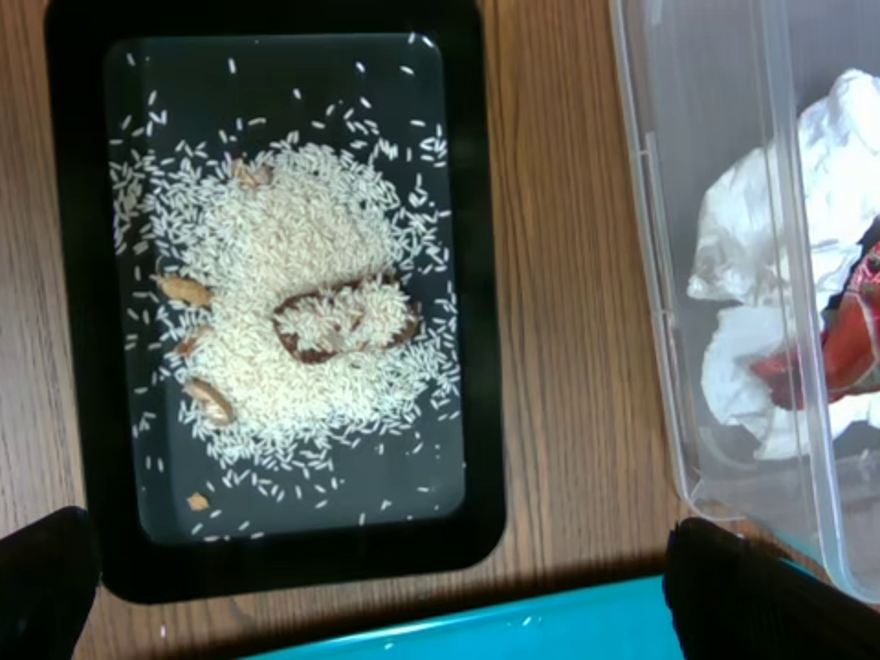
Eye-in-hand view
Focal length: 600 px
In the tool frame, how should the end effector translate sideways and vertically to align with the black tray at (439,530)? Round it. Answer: 3 centimeters to the right and 16 centimeters down
